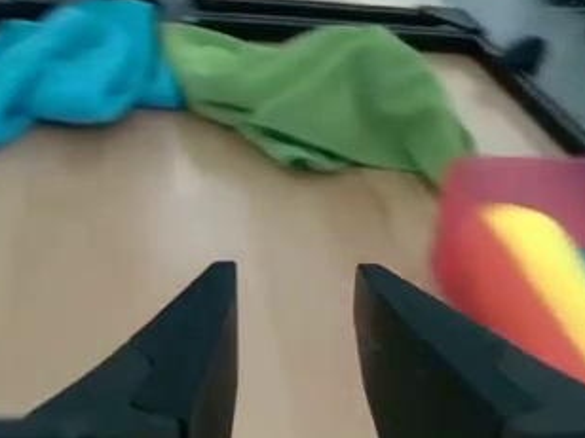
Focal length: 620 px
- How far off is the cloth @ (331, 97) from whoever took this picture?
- roughly 44.3 cm
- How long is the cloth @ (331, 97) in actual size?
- roughly 20.6 cm
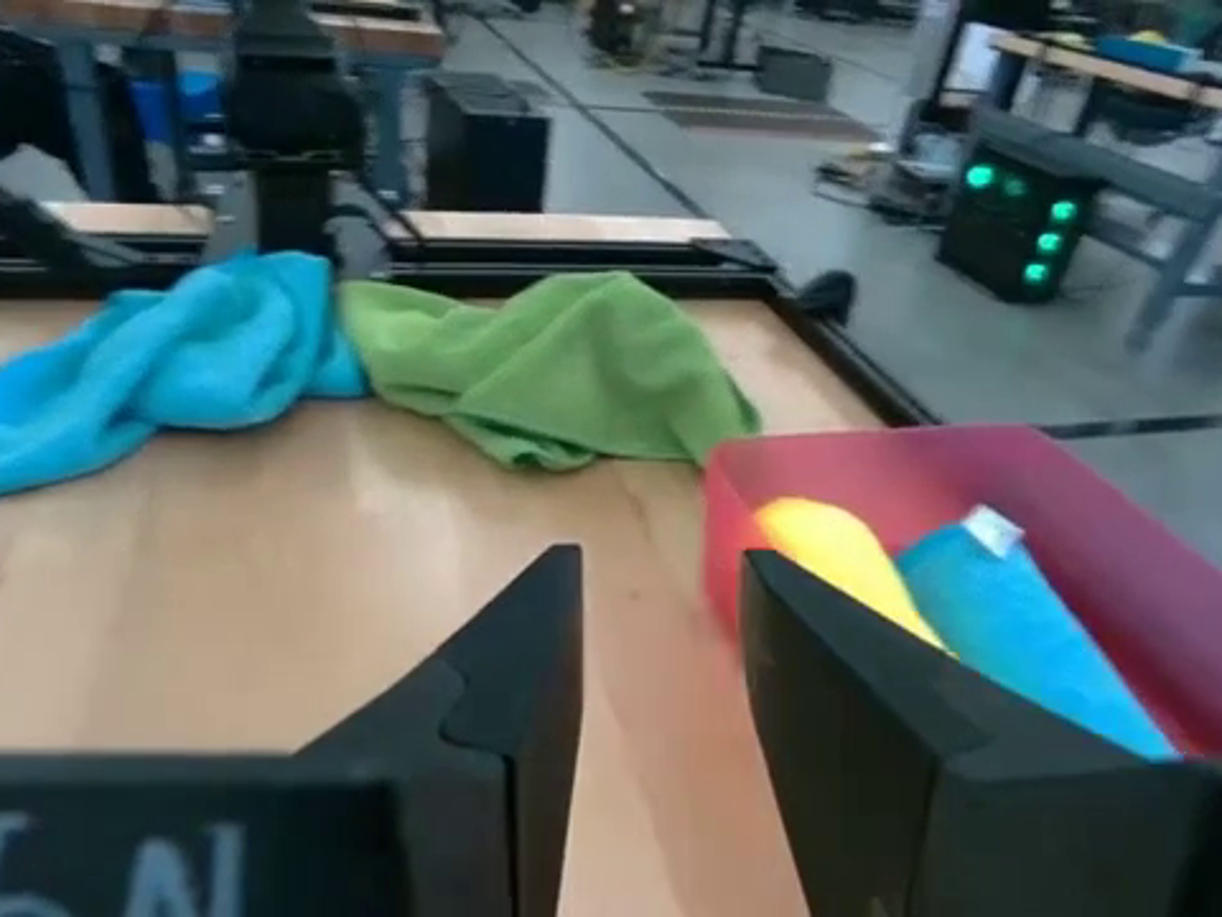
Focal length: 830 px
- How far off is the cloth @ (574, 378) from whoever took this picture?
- roughly 44.7 cm
